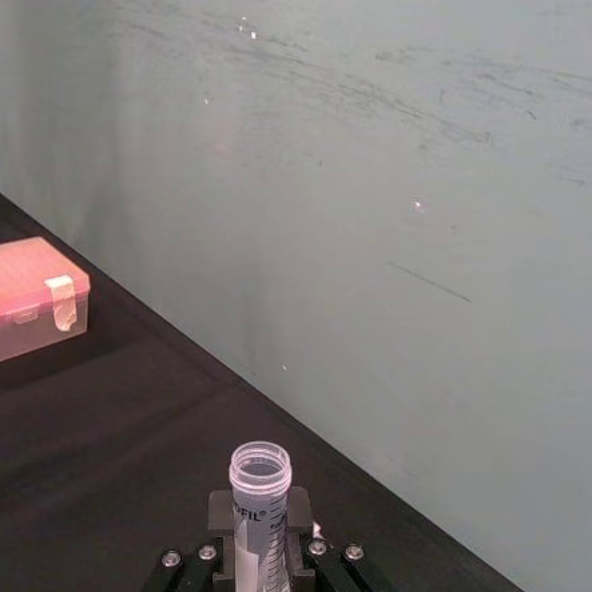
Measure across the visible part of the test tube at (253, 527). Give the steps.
Actual span ≈ 1.4 cm
Endpoints: (234, 527), (285, 527)
Span in the image = 285 - 234 = 51 px
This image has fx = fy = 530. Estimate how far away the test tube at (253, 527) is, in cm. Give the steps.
Distance from the camera = focal length × actual span / span in the image = 530 × 1.4 / 51 = 14.5 cm
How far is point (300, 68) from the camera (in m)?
0.689
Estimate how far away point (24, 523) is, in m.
0.296
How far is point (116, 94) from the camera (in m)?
0.961
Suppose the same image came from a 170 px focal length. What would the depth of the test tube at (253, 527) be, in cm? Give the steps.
Distance from the camera = focal length × actual span / span in the image = 170 × 1.4 / 51 = 4.7 cm
